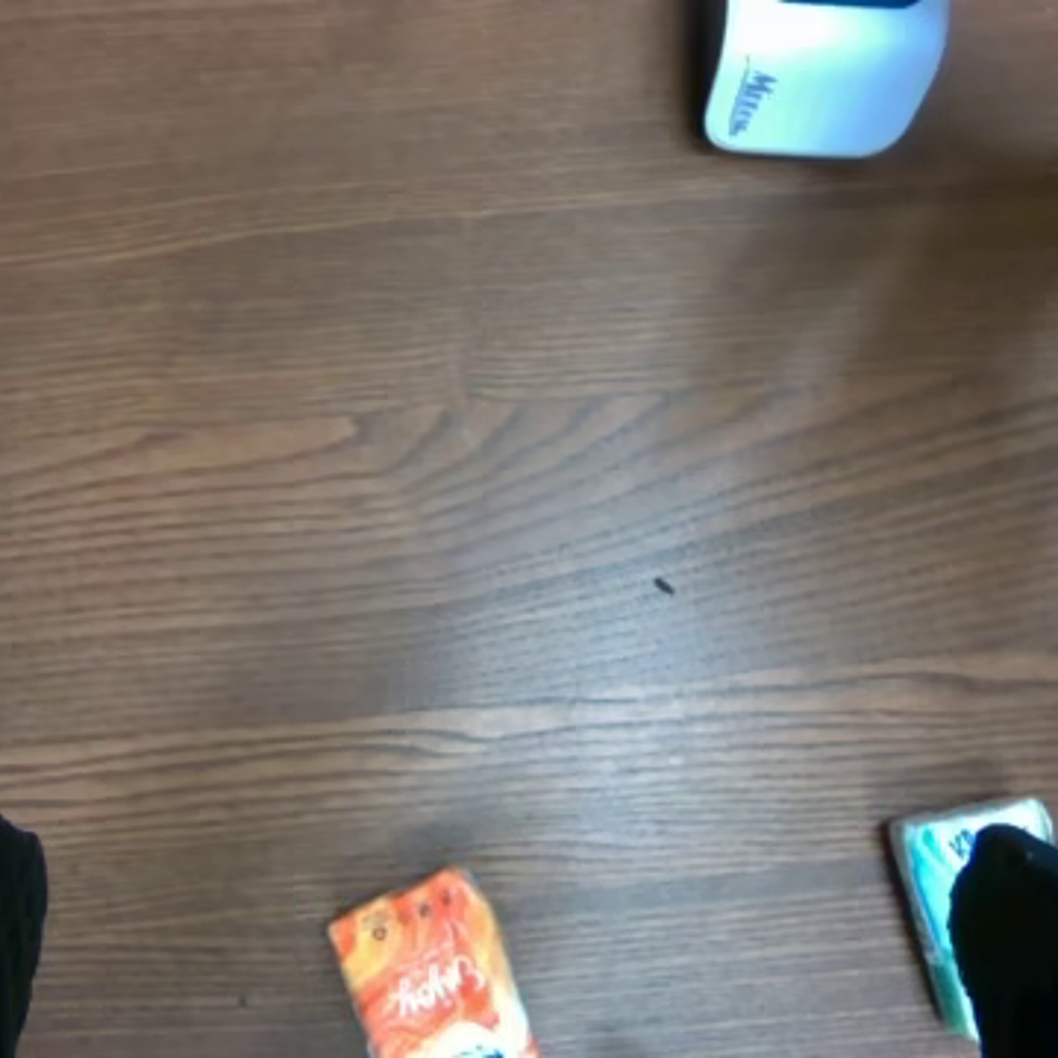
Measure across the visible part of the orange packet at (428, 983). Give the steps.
Physical size ~ 5.2 cm
Opposite edges: (357, 1007), (505, 958)
Size in pixels = sqrt((505 - 357)**2 + (1007 - 958)**2) = 156 px
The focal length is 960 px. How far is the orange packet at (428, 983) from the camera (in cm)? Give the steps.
Depth = focal length * physical size / size in pixels = 960 * 5.2 / 156 = 32.0 cm
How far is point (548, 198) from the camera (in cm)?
42.3
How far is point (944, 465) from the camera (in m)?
0.398
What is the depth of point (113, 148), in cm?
42.4
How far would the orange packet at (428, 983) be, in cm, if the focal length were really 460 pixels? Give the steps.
Depth = focal length * physical size / size in pixels = 460 * 5.2 / 156 = 15.3 cm
